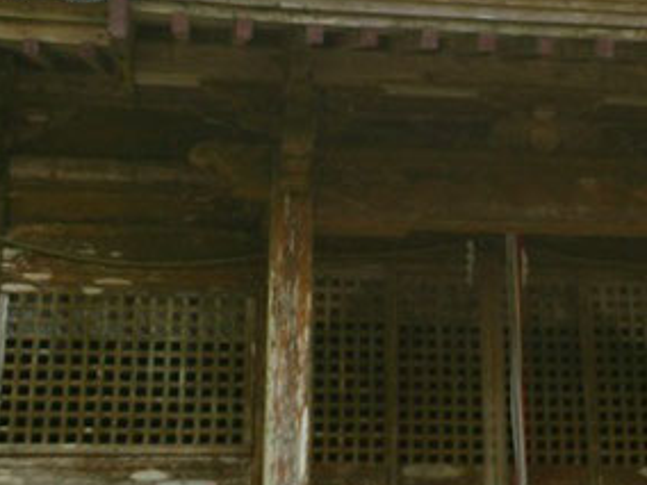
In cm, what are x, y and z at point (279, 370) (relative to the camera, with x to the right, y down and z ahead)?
(-21, 61, 584)

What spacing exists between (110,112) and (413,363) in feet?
7.72

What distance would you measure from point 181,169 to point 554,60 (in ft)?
8.02

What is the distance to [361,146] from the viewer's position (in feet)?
21.5

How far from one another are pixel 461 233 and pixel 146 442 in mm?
2153

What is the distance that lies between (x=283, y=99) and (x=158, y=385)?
209 centimetres

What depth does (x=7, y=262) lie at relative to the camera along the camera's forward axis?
723cm

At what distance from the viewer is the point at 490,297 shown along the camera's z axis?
7753 mm

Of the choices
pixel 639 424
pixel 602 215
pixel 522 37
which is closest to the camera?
pixel 522 37

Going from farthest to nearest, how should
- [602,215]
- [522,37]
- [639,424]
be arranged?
1. [639,424]
2. [602,215]
3. [522,37]

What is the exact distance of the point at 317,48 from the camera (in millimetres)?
5866

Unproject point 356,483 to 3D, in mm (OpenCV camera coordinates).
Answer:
(203, 1472, 7424)

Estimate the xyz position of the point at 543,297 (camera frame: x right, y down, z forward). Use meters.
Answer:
(1.44, 0.36, 7.92)

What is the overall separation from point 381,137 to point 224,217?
4.01ft

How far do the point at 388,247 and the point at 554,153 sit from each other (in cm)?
149

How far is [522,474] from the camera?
22.9 ft

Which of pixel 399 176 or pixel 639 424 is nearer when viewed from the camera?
pixel 399 176

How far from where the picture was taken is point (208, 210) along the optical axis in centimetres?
747

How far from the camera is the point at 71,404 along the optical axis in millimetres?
7351

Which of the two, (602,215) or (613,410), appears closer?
(602,215)

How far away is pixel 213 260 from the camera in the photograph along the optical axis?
7273mm

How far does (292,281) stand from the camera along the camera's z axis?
5.99m

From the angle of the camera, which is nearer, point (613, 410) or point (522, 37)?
point (522, 37)
